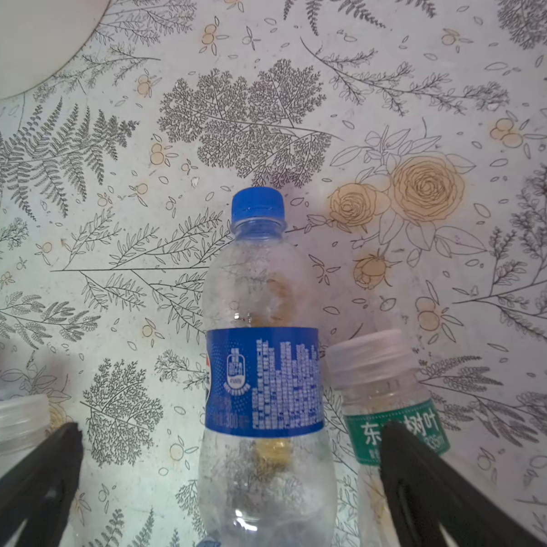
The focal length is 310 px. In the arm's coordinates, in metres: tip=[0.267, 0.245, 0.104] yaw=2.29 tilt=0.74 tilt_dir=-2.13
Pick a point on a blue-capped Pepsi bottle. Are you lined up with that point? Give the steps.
Blue-capped Pepsi bottle: pixel (268, 481)
Spot straight below the gripper: (249, 417)
Gap right in the image: about 0.006 m
Gap up in the image: about -0.025 m
Image right, in the arm's axes = (cos(yaw), sin(yaw)) = (cos(2.29), sin(2.29)) = (-0.659, 0.752)
Image up, in the arm's axes = (-sin(yaw), cos(yaw)) = (-0.752, -0.659)
Move = gap right * image right + gap up * image up = 0.006 * (-0.659, 0.752) + (-0.025) * (-0.752, -0.659) = (0.015, 0.021) m
Target = tip + move = (0.267, 0.245) + (0.015, 0.021) = (0.282, 0.266) m
Distance to move = sqrt(0.015^2 + 0.021^2) = 0.026 m
Lined up (within 0.02 m)? 0.026 >= 0.02, so no
